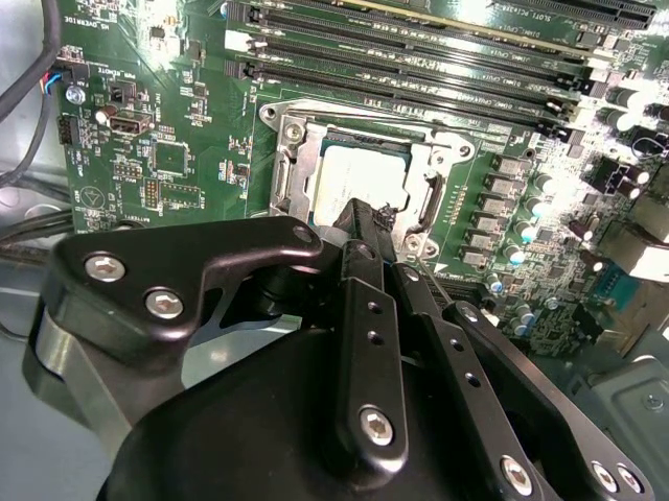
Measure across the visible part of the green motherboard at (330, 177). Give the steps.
Real size: about 29.4 cm
Opposite edges: (69, 177), (661, 177)
Size in pixels = 661 - 69 = 592 px
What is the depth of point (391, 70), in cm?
17.9
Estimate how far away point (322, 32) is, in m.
0.17
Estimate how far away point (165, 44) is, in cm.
17.6
